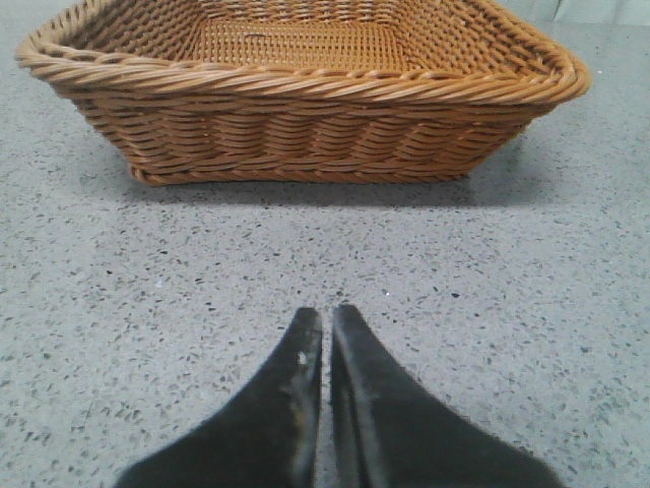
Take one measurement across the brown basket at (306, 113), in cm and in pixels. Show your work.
Actual size ≈ 21.0 cm
Edge pixels: (56, 92), (585, 92)
Size in pixels = 585 - 56 = 529 px
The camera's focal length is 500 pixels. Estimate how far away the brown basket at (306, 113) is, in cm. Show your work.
Depth = focal length · actual size / size in pixels = 500 · 21.0 / 529 = 19.8 cm
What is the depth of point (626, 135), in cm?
32.8
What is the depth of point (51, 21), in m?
0.220
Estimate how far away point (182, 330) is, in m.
0.170
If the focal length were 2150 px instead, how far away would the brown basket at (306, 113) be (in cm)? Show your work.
Depth = focal length · actual size / size in pixels = 2150 · 21.0 / 529 = 85.3 cm
